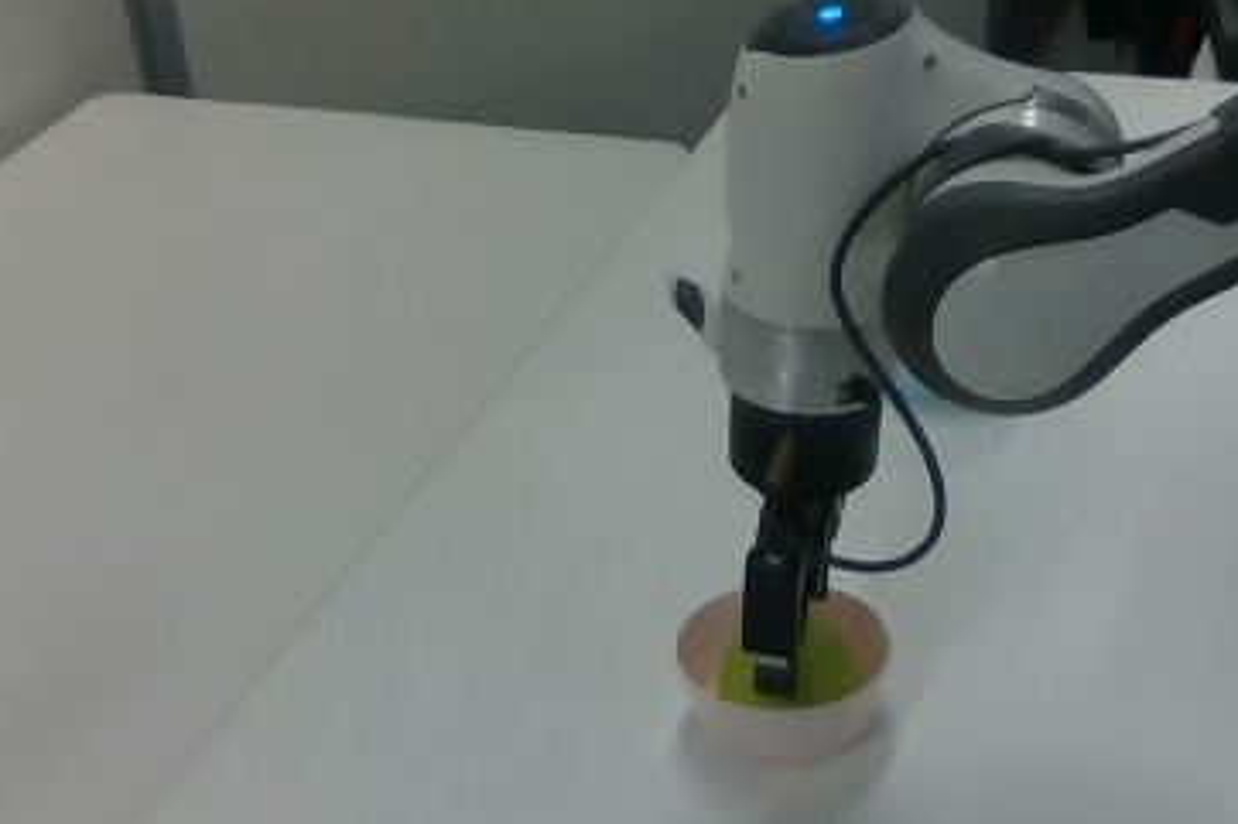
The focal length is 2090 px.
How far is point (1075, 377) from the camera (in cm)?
84.0
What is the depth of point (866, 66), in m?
0.864
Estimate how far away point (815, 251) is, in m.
0.911
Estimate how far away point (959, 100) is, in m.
0.887
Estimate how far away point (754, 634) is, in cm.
102.7
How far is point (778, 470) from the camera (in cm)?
99.5
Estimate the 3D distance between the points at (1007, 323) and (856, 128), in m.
0.119
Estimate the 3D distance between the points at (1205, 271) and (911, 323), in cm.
11.6
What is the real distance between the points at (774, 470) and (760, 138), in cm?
17.1
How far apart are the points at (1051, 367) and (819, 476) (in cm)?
18.4
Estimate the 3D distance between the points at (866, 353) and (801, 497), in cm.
8.5
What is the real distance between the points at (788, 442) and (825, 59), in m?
0.193
